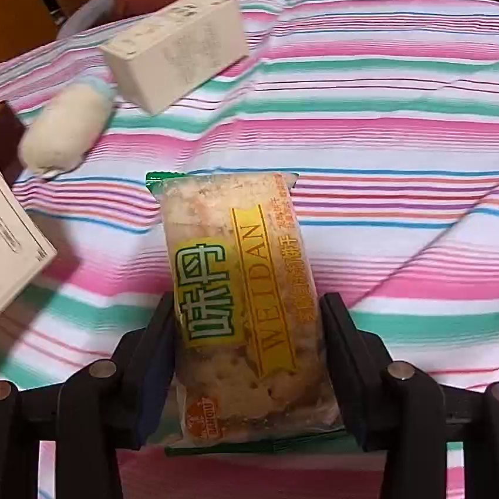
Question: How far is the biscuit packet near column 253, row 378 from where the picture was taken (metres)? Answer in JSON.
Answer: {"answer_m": 0.095}

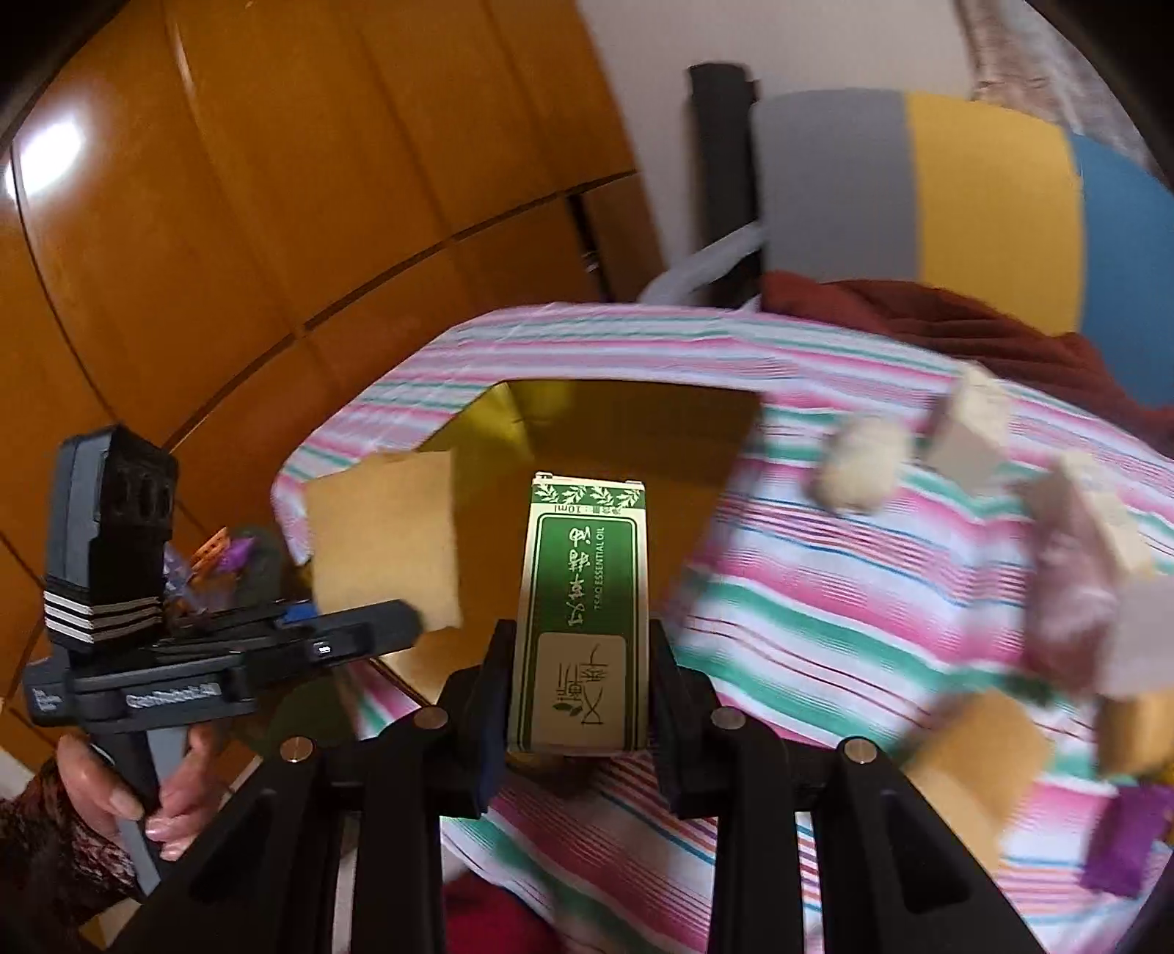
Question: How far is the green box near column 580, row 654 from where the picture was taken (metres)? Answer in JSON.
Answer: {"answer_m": 0.105}

